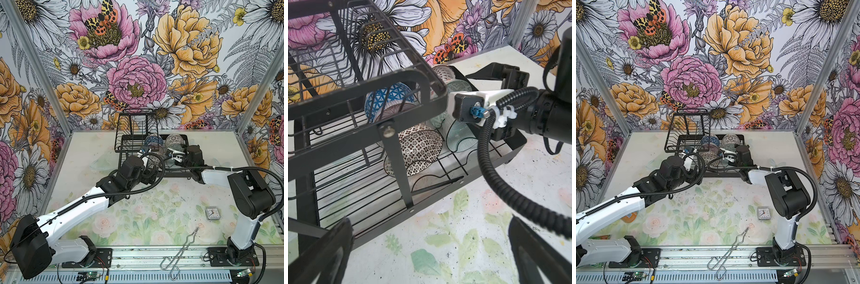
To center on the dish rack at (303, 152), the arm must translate left.
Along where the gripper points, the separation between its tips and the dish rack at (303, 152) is 19 mm.
